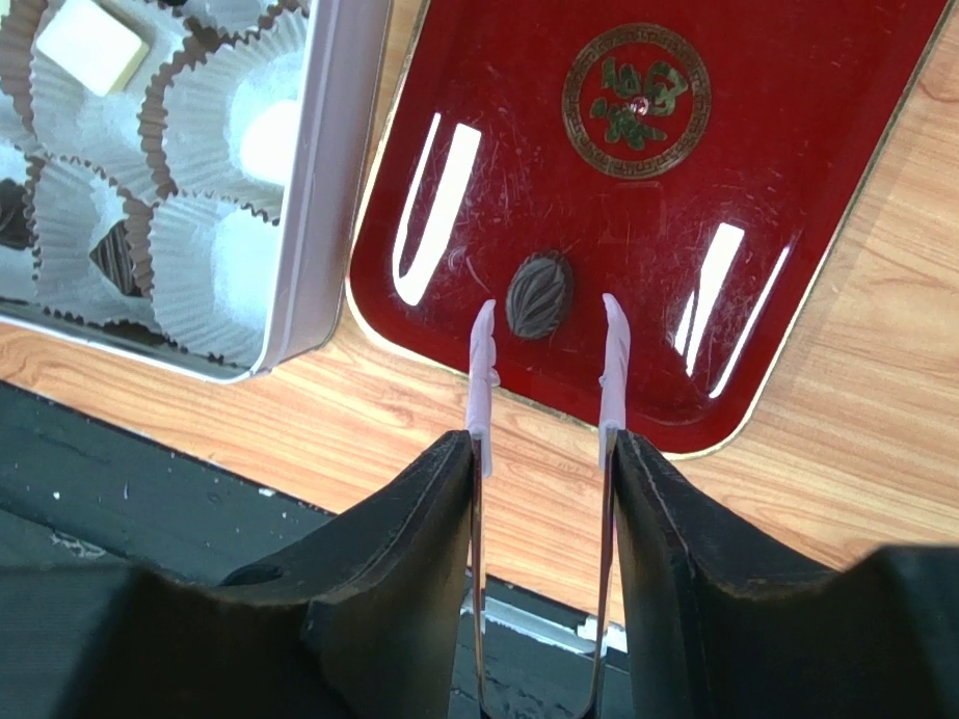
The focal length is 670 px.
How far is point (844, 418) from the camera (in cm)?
27.1
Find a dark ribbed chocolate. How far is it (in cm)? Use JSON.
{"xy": [108, 256], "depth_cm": 27.1}
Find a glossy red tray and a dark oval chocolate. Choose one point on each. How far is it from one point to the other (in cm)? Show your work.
Glossy red tray: pixel (644, 136), depth ≈ 25.3 cm
Dark oval chocolate: pixel (537, 302), depth ≈ 25.8 cm
Gap in the image plane ≈ 7.5 cm
Depth gap = 25.8 - 25.3 = 0.5 cm
Distance = √(gap in the image plane² + depth gap²) = √(7.5² + 0.5²) = 7.5 cm
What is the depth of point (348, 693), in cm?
6.1
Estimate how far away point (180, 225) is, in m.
0.259
